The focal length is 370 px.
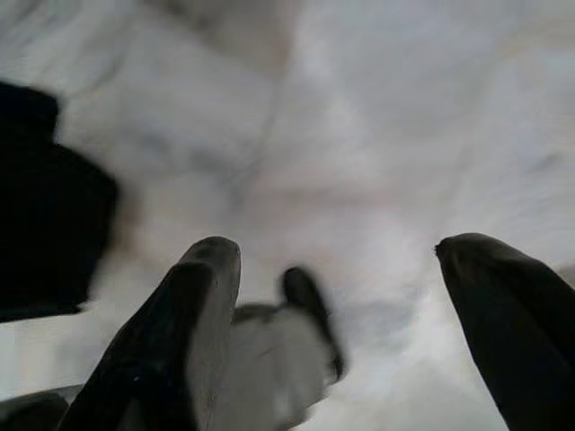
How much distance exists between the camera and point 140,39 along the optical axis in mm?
795

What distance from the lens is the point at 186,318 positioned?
6.2 cm

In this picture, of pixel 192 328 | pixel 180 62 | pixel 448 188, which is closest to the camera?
pixel 192 328

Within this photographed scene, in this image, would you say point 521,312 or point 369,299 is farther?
point 369,299

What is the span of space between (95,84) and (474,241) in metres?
0.90

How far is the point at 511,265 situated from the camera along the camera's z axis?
75mm

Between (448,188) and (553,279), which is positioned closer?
(553,279)

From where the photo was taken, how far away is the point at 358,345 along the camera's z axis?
0.61 metres

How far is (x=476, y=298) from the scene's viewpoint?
8.2 centimetres

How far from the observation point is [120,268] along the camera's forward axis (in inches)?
30.93

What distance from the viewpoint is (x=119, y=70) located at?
2.620ft

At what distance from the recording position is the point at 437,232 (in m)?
0.57

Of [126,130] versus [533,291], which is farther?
[126,130]

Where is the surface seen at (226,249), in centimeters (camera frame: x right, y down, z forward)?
(-1.6, 1.0, 9.5)

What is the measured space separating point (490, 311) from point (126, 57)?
2.943 feet

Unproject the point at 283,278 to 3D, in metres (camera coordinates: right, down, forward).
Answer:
(-0.008, 0.119, 0.625)

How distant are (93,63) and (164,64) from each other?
0.17 m

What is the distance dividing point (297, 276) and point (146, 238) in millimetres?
362

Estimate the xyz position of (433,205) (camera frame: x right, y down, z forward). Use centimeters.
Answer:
(23.0, -0.7, 57.5)

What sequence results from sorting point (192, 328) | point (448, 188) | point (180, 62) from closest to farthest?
point (192, 328), point (448, 188), point (180, 62)

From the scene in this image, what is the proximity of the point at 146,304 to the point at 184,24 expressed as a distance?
853 mm

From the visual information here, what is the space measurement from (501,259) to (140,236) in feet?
2.58

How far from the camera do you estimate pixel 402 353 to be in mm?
602
